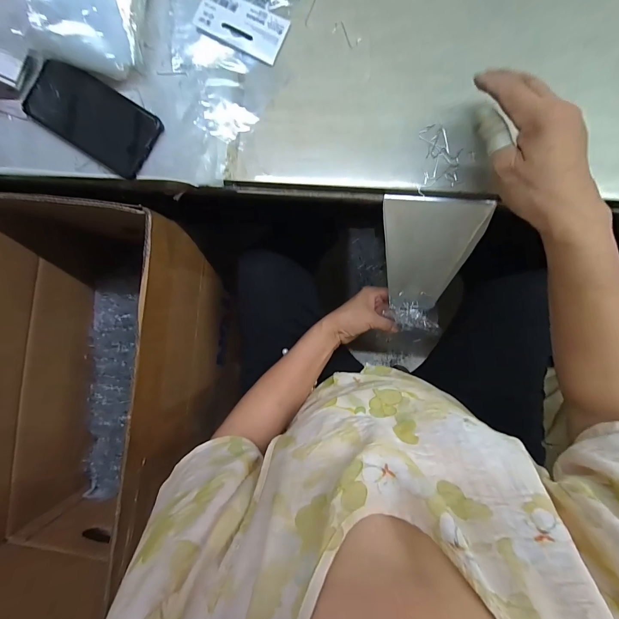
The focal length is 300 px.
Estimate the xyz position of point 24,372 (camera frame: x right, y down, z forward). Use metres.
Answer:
(-0.532, 0.118, 0.562)

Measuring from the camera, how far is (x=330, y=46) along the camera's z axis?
33.6 cm

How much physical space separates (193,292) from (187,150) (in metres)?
0.224

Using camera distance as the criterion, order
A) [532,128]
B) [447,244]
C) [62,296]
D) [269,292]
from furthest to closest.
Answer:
[62,296] > [269,292] > [447,244] > [532,128]

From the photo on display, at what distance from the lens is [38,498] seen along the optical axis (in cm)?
60.0

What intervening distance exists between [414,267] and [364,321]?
3.92 inches

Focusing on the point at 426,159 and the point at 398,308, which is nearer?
the point at 426,159

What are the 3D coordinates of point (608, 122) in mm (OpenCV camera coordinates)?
(307, -192, 309)

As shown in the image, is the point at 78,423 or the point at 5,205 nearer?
the point at 5,205

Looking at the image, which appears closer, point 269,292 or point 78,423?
point 269,292

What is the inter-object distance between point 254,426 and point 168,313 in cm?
20.1

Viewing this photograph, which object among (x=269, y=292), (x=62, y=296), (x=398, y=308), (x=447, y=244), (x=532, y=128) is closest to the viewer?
(x=532, y=128)

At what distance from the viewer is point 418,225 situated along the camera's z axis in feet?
1.150

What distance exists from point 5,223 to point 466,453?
0.766 meters

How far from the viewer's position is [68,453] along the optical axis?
659 mm

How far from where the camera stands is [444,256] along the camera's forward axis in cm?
37.6

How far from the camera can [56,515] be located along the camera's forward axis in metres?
0.623

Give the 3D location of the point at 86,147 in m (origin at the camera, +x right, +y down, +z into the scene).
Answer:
(-0.267, -0.194, 0.361)

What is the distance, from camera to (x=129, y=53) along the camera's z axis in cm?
34.5

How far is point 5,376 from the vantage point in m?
0.529

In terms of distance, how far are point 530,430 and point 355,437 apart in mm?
377

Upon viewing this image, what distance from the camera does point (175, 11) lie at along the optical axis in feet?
1.158

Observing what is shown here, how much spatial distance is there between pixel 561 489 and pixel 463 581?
10.9 cm
